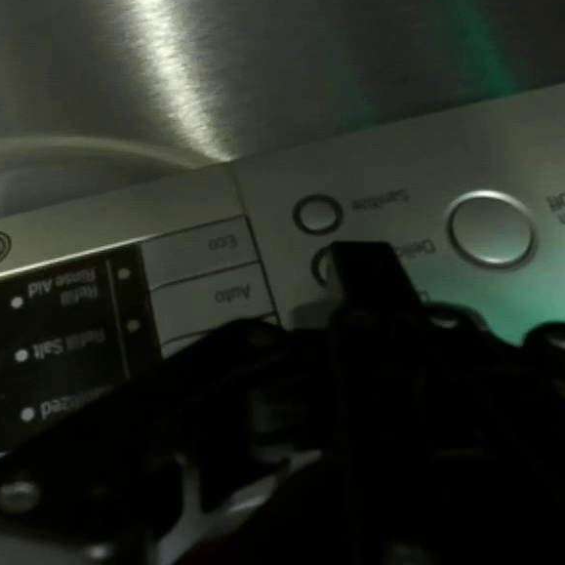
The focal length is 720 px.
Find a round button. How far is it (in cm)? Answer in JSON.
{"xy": [491, 231], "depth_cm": 18.4}
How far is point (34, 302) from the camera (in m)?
0.184
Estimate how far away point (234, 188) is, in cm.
19.7
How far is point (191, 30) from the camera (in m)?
0.273
